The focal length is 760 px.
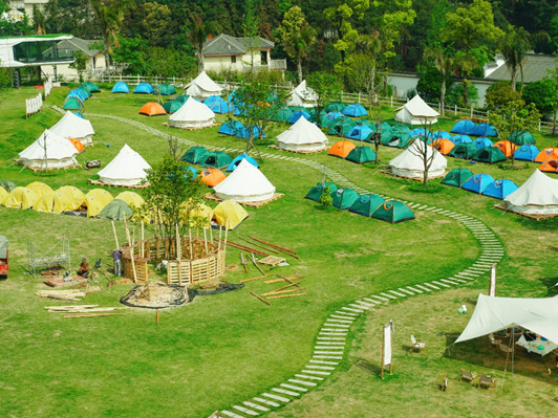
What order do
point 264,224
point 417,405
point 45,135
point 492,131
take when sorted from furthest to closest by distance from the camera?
point 492,131 → point 45,135 → point 264,224 → point 417,405

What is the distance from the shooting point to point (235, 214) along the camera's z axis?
4855 cm

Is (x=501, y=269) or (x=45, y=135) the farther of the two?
(x=45, y=135)

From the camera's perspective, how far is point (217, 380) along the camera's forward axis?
28.3 m

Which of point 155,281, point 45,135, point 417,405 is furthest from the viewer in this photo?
point 45,135

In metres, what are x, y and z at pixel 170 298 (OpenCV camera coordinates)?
(-5.21, 4.28, 36.57)

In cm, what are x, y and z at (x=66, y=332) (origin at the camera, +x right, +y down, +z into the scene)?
(-890, 519, 3197)

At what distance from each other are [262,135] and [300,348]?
42730 millimetres

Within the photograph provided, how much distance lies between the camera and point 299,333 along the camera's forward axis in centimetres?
3287

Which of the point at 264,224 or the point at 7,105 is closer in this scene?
the point at 264,224

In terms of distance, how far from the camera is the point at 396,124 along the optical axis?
77.0m

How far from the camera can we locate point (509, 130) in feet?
207

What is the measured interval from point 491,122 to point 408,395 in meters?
41.5

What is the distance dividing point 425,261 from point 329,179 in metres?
18.5

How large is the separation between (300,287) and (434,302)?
22.0 feet

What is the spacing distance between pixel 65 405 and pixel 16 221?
916 inches

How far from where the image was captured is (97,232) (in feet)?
150

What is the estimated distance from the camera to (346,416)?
84.3ft

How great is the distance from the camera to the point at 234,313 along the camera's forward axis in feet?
115

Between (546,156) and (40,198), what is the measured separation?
40.2m

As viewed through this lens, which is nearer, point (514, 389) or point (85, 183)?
point (514, 389)

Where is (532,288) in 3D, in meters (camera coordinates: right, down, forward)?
(12.63, 3.97, 37.85)

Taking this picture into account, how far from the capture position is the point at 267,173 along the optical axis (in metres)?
60.9
